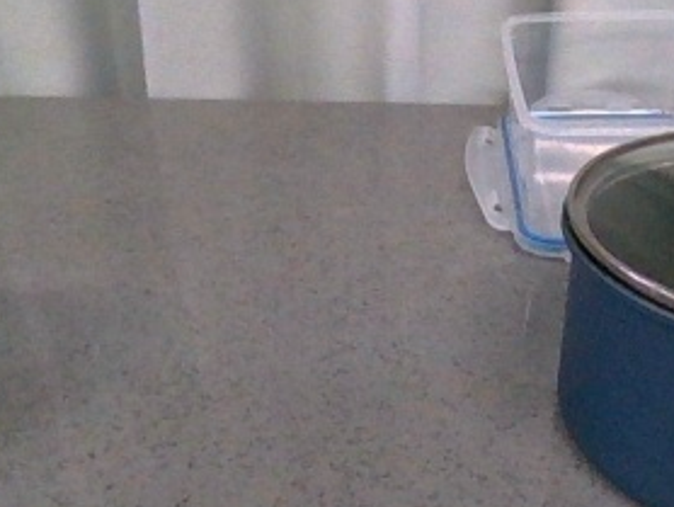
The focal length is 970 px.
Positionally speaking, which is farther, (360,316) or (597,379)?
(360,316)

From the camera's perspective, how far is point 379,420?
0.388 meters

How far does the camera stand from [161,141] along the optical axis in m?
0.681

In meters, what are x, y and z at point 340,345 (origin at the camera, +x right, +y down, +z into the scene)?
(0.002, 0.043, 0.441)

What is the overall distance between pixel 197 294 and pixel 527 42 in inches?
13.18

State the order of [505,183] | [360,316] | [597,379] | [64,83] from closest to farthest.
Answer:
[597,379]
[360,316]
[505,183]
[64,83]

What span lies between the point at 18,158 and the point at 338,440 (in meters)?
0.380

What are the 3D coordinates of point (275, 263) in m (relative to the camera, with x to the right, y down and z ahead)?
(-0.032, 0.006, 0.515)

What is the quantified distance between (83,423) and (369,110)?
1.329 ft

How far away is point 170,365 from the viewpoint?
430mm

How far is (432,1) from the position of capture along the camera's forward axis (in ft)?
2.250

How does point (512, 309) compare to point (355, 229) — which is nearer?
point (512, 309)

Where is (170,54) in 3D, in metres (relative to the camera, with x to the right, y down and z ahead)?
(-0.121, -0.144, 0.737)

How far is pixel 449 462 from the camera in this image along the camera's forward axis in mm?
362

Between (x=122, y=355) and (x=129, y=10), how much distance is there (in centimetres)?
37.2

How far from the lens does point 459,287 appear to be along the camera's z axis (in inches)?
19.11

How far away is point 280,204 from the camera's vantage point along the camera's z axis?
1.917 feet

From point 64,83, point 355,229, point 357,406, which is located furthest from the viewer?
point 64,83

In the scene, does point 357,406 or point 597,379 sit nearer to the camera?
point 597,379

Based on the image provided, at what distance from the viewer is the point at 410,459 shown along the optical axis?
36.5 centimetres

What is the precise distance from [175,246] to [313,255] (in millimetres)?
77

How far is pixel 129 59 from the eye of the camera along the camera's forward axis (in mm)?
754

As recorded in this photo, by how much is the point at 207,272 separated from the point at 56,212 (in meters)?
0.124
